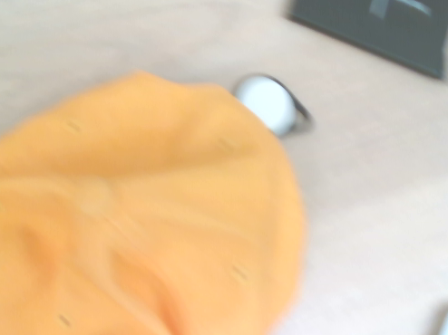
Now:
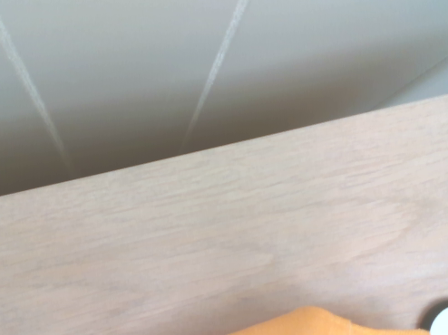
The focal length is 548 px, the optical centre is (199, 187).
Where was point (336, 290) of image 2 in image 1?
[167, 71]
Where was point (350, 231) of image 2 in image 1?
[177, 28]
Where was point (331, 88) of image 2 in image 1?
out of view
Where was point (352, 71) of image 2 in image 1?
out of view
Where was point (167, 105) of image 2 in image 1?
out of view
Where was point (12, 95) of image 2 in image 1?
out of view
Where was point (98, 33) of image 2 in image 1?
out of view
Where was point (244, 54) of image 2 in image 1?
out of view
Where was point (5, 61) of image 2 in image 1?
out of view
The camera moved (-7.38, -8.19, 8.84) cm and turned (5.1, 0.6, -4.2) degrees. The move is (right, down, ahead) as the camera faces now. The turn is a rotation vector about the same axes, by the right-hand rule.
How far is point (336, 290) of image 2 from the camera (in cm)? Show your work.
In image 1: (167, 71)
Lens distortion: small
With the camera's turn undone = (167, 71) rotated by (-5.1, -0.6, 4.2) degrees = (168, 119)
Disparity in y = 119 - 290 = -171 px
Pixels from centre = 119 - 187 = -68 px
Depth = (focal length · move down - pixels from centre · move ahead) / disparity = (548 · (-8.19) - (-68) · 8.84) / (-171) = (-4488.12 - (-601.12)) / (-171) = -3887 / (-171) = 22.7 cm
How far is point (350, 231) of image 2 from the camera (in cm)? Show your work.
In image 1: (177, 28)
Lens distortion: small
With the camera's turn undone = (177, 28) rotated by (-5.1, -0.6, 4.2) degrees = (181, 78)
Disparity in x = 181 - 350 = -169 px
Pixels from centre = 181 - 199 = -18 px
Depth = (focal length · move right - pixels from centre · move ahead) / disparity = (548 · (-7.38) - (-18) · 8.84) / (-169) = (-4044.24 - (-159.12)) / (-169) = -3885.12 / (-169) = 23.0 cm
